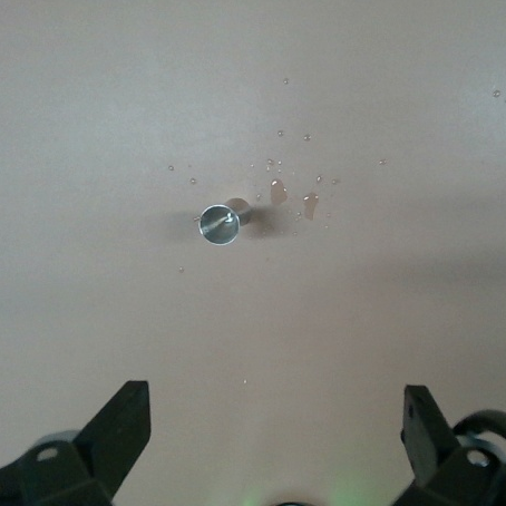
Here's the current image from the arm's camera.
In the end effector frame, the vertical misalignment between the approach axis and the metal cup is five centimetres up.
With the gripper as reference, the metal cup sits to the left.
In this image, the depth of the metal cup is roughly fifty-two centimetres.
